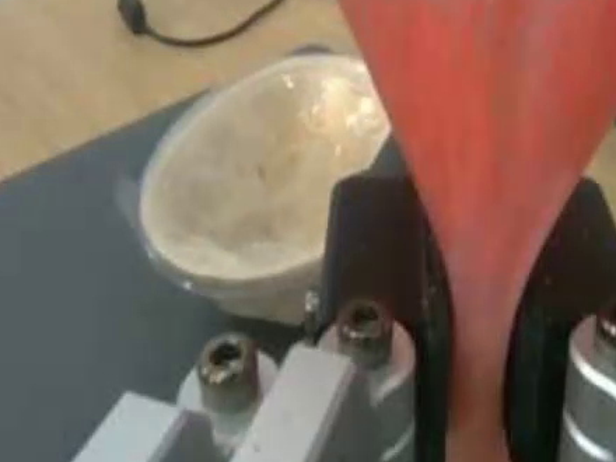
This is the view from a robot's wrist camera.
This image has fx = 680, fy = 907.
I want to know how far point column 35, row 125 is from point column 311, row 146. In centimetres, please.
approx. 24.6 centimetres
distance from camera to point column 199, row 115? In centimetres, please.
approx. 45.7 centimetres
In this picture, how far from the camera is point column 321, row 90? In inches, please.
approx. 19.7 inches
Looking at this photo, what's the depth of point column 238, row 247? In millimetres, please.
approx. 439 millimetres
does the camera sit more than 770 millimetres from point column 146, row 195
no
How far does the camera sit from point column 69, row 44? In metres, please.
approx. 0.689 metres
